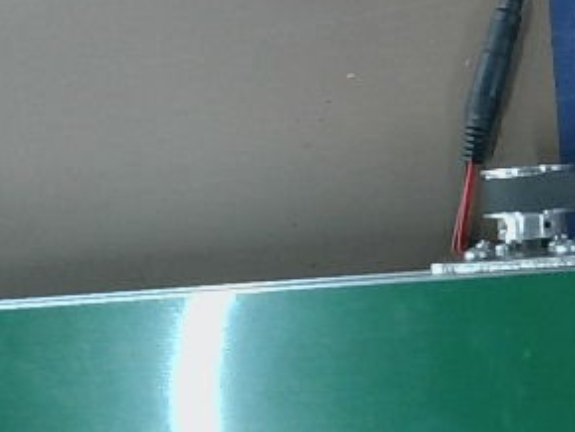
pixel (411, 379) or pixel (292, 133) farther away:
Pixel (292, 133)
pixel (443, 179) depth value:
0.31 metres
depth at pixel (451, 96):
0.31 metres
